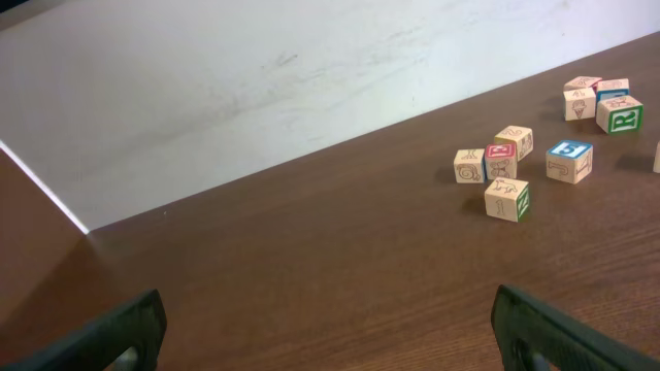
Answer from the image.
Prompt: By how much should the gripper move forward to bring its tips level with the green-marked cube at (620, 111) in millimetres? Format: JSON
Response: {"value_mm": 296}

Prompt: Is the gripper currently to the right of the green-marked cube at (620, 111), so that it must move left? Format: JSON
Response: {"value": false}

